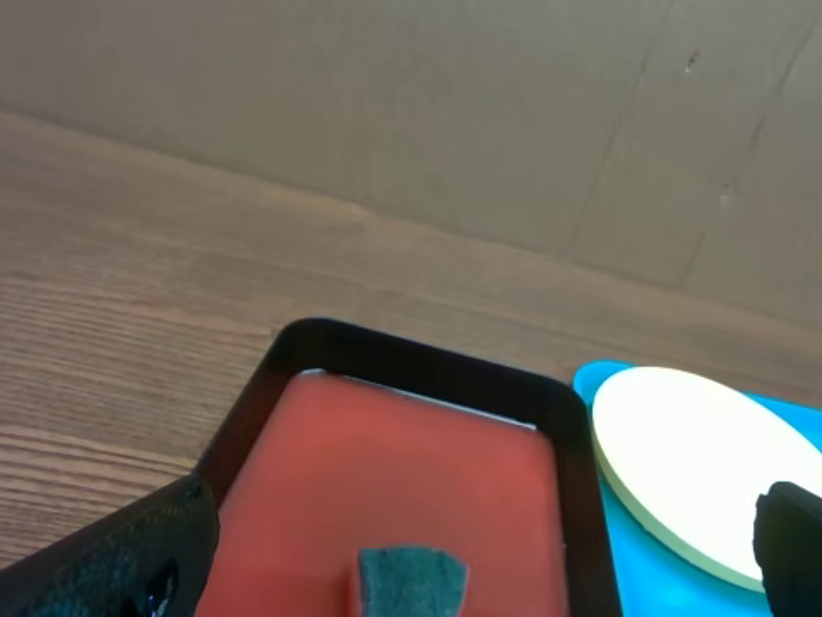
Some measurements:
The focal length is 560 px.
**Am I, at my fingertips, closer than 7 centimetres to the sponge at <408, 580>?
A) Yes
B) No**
B) No

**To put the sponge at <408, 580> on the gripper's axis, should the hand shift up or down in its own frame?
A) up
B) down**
B) down

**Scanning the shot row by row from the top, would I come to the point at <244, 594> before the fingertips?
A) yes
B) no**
B) no

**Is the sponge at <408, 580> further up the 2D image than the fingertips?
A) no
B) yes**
A) no

